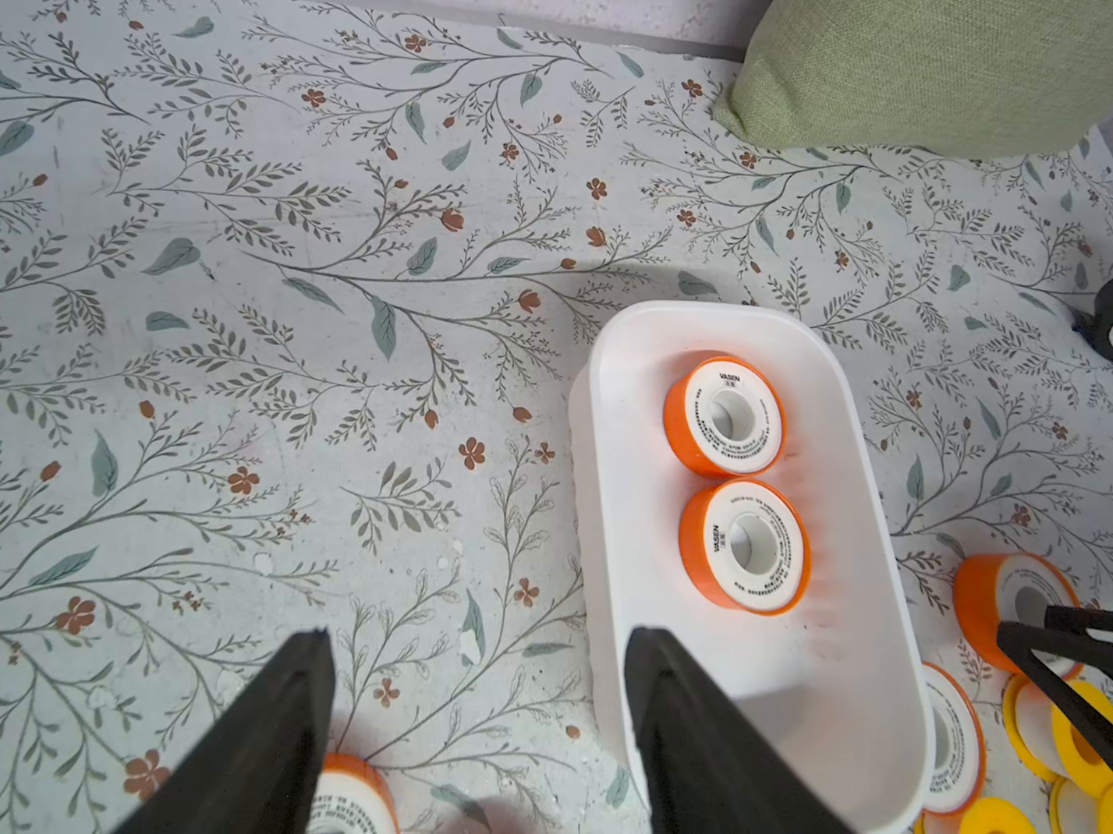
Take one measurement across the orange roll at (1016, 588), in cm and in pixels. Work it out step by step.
Real span ≈ 7.3 cm
Edge pixels: (969, 643), (1042, 559)
Span in the image = √((1042 − 969)² + (643 − 559)²) = 111 px
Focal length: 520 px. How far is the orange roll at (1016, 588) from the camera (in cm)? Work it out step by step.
Depth = focal length × real span ÷ span in the image = 520 × 7.3 ÷ 111 = 34.2 cm
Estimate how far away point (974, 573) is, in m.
0.342
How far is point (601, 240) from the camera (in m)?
0.373
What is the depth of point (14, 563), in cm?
24.8
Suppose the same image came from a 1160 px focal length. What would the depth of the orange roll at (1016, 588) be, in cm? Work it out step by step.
Depth = focal length × real span ÷ span in the image = 1160 × 7.3 ÷ 111 = 76.3 cm
